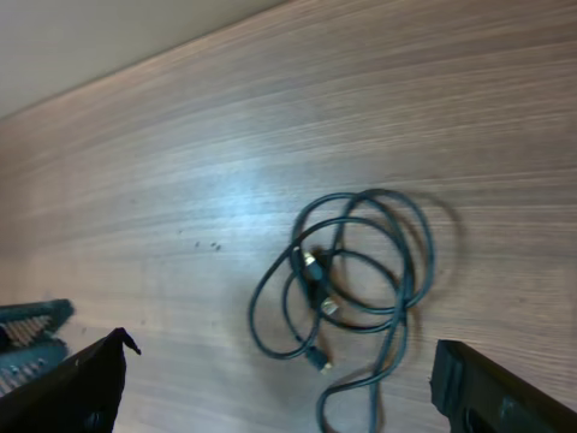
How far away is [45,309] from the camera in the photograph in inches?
12.76

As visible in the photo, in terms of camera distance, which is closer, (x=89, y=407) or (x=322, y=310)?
(x=89, y=407)

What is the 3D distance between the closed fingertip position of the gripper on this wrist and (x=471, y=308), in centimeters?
27.9

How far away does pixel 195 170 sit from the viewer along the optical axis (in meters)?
0.49

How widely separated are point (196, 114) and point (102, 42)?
0.16 metres

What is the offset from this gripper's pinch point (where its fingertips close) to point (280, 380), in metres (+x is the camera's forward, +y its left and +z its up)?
(0.320, 0.007, -0.140)

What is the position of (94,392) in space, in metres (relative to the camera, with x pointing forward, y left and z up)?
(0.079, 0.040, -0.036)

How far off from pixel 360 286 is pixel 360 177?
0.344 feet

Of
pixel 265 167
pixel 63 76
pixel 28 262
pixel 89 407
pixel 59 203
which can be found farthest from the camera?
pixel 28 262

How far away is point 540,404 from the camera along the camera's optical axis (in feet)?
0.21

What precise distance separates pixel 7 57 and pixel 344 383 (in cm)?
60.3

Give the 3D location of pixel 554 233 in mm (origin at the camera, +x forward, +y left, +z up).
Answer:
(296, -202, -13)

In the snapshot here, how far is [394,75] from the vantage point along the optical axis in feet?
1.19

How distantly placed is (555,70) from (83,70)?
59.2 cm

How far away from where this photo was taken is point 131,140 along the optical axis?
551 mm

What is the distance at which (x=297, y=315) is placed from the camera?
1.336ft

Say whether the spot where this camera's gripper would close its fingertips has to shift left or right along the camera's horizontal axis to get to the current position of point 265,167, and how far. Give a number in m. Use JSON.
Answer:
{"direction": "left", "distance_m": 0.025}

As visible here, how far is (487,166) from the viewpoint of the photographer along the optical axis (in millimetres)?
321

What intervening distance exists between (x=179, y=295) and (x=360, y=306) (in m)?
0.24

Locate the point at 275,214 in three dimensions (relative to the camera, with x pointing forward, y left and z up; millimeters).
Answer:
(425, 14, 2)

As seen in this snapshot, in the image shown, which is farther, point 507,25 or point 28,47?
point 28,47

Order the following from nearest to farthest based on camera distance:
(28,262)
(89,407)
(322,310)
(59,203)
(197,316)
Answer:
(89,407)
(322,310)
(197,316)
(59,203)
(28,262)

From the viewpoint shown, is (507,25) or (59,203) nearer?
(507,25)

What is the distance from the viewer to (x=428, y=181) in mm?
344

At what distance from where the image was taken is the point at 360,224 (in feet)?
1.23

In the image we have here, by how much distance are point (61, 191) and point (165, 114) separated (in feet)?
0.86

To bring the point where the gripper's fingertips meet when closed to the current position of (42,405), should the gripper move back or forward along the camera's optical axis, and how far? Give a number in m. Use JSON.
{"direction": "back", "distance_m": 0.032}
